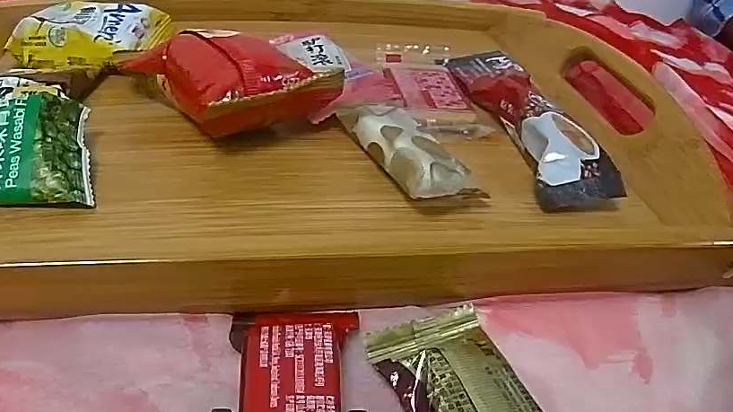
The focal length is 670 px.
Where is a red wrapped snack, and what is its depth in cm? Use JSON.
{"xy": [245, 81], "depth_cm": 24.4}
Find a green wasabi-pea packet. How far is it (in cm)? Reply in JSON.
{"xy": [12, 153], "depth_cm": 22.4}
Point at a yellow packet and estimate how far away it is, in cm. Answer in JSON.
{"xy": [83, 36], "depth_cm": 30.7}
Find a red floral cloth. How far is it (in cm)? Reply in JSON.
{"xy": [47, 381], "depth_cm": 18.0}
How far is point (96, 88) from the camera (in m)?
0.304
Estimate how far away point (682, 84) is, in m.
0.366
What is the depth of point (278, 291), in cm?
19.7
